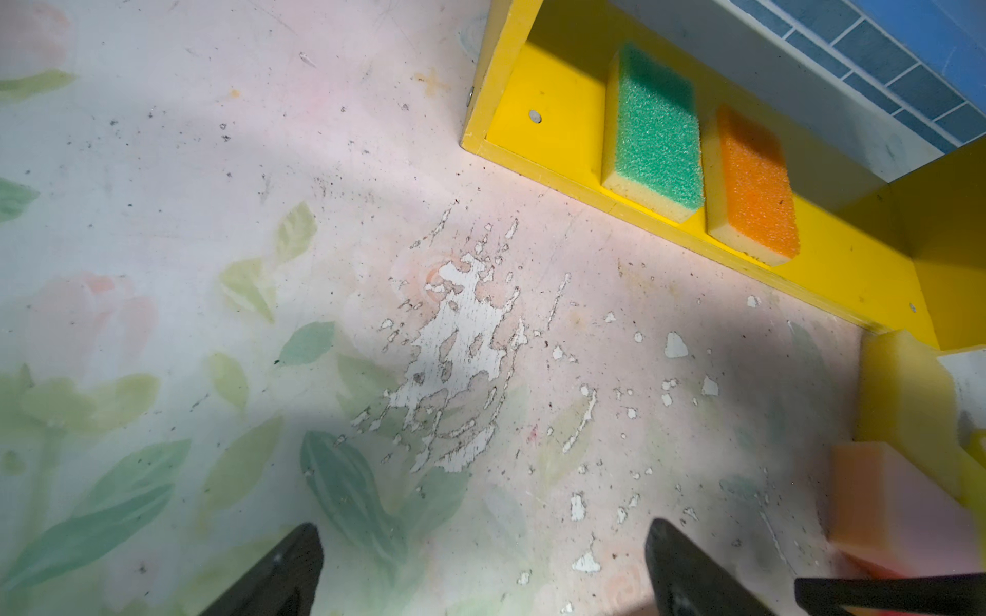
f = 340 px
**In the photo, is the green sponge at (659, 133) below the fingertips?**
No

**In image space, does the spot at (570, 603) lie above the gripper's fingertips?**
No

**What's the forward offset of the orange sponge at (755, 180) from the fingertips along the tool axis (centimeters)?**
23 cm

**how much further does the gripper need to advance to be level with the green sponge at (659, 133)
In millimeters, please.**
210 mm

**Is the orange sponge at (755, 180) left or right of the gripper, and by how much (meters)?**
Right 0.22 m

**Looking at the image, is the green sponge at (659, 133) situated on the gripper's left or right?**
Right

